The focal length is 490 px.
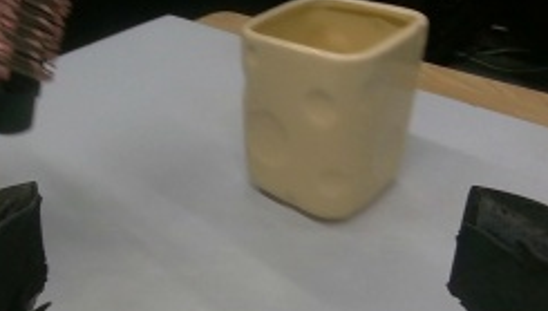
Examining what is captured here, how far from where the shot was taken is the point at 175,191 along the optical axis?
33.3 cm

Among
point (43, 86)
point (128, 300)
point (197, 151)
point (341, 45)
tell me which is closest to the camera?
point (128, 300)

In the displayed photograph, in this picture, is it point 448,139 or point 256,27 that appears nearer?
point 256,27

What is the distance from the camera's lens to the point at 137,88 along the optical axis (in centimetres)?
46.5

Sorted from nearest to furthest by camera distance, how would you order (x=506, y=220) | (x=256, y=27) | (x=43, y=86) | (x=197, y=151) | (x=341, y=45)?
(x=506, y=220)
(x=256, y=27)
(x=341, y=45)
(x=197, y=151)
(x=43, y=86)

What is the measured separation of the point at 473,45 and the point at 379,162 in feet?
6.296

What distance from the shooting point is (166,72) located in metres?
0.492

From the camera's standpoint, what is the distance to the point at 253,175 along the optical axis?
0.321 meters

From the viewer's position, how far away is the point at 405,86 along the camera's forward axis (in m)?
0.285

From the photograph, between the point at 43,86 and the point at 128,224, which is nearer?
the point at 128,224

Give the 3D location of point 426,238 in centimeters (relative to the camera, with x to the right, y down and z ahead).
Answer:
(8.7, 4.9, 29.7)

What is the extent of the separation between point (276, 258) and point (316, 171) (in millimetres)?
55

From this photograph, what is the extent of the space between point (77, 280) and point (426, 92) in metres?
0.325

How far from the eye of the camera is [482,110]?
1.366ft

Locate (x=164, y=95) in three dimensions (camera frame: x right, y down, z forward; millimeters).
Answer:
(-104, -57, 452)

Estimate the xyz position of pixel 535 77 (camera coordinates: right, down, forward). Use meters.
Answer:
(0.861, -0.257, 1.793)

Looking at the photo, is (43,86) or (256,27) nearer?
(256,27)

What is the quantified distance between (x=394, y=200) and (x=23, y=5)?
0.800 feet

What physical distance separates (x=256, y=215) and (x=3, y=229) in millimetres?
244

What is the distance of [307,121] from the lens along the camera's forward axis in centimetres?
26.7

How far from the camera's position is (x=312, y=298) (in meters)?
0.259

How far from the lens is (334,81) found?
0.817 ft

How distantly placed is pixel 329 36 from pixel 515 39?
191.0 cm
